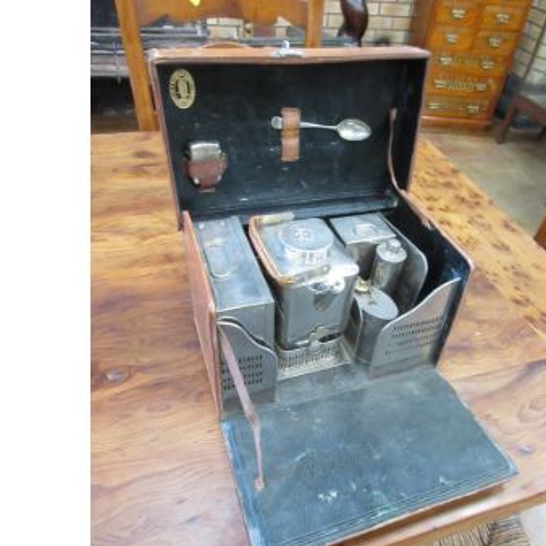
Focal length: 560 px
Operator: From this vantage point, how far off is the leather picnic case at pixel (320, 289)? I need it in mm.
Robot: It's about 526 mm away.
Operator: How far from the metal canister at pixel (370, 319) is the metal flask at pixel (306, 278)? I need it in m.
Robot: Roughly 0.088 m in a straight line.
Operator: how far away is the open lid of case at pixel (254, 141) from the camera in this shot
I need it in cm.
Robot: I'd say 61.9 cm.
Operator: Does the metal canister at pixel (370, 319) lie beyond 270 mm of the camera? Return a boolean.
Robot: True
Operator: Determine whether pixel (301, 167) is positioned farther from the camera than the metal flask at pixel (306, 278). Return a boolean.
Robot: True
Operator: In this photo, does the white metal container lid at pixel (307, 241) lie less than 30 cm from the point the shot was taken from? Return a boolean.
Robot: False
